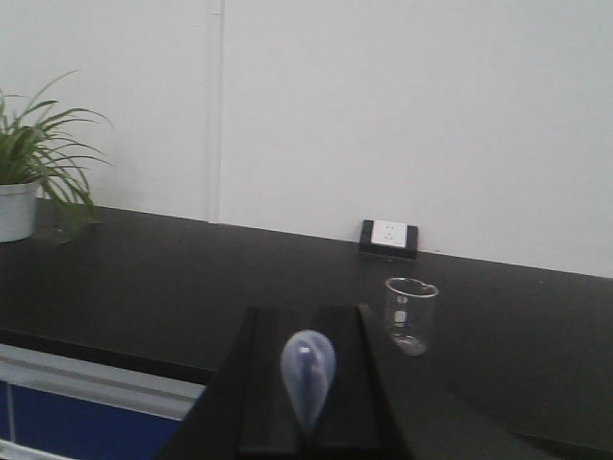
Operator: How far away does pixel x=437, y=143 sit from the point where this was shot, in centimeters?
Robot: 122
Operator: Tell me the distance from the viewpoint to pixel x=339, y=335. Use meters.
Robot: 0.11
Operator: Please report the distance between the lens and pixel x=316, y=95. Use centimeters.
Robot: 126
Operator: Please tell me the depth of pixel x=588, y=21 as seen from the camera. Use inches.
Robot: 43
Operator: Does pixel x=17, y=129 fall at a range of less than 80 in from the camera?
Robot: Yes.
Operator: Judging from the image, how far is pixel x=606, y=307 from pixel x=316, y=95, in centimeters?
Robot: 83
